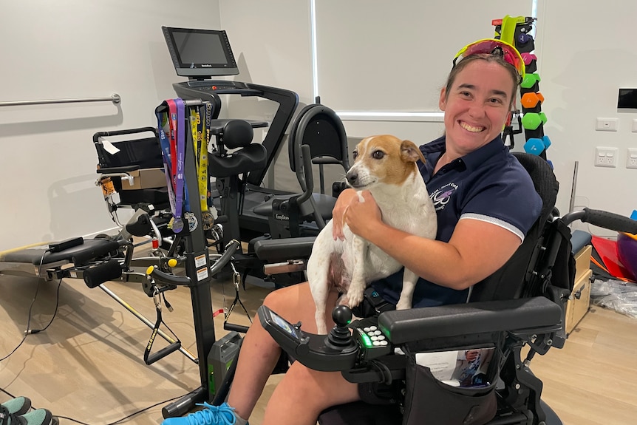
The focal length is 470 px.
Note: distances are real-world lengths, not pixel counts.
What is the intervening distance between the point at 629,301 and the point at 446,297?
1.92 m

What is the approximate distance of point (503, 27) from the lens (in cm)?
264

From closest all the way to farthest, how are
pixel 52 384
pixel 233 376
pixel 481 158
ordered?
pixel 481 158, pixel 233 376, pixel 52 384

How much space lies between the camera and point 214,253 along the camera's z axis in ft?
11.2

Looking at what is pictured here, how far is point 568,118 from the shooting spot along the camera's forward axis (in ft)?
9.66

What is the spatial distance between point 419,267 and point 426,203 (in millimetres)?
195

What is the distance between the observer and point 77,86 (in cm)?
380

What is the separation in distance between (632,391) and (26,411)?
7.54ft

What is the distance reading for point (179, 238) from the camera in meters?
1.85

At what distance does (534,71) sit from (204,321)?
2273 mm

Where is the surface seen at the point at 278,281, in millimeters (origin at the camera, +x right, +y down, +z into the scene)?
(-201, 344, 2344)

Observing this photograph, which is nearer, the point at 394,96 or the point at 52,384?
the point at 52,384

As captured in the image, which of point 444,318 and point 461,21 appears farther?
point 461,21

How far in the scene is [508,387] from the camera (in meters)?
1.17

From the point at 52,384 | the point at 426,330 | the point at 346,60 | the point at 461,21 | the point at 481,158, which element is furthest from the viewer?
the point at 346,60

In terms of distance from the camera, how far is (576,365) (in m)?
2.06

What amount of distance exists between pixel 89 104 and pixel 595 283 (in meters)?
3.90

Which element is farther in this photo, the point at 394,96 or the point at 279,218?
the point at 394,96

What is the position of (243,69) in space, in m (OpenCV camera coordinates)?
(-0.76, -1.46, 4.76)

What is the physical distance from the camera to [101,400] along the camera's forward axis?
6.34 ft

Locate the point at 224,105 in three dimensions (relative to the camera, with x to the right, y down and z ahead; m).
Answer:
(-1.01, -1.15, 5.01)

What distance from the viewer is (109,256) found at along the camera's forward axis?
2.43 metres

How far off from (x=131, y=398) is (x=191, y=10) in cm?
381
